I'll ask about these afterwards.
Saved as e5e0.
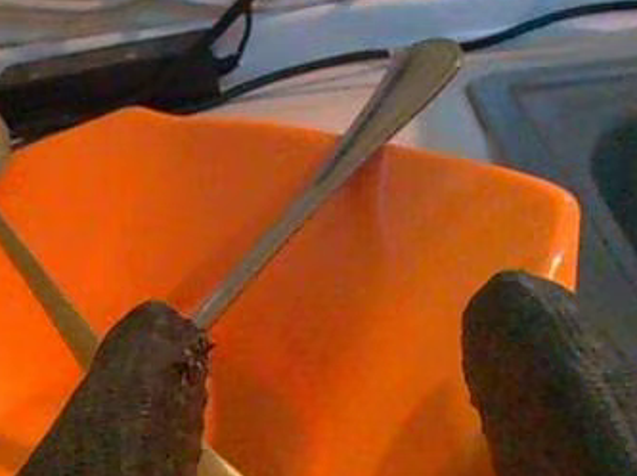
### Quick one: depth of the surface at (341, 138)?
219 millimetres.

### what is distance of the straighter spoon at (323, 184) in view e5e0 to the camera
211 millimetres.

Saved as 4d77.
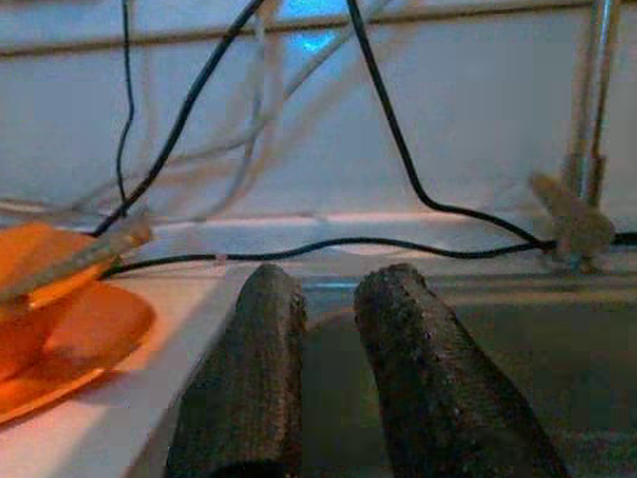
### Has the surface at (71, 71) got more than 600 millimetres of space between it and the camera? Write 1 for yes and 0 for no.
0

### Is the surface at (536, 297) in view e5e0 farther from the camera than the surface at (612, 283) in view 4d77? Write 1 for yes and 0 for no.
0

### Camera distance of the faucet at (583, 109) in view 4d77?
366 millimetres.

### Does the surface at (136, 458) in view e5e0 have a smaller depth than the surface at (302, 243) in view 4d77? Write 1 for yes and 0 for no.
1

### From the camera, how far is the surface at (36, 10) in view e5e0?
480 millimetres.

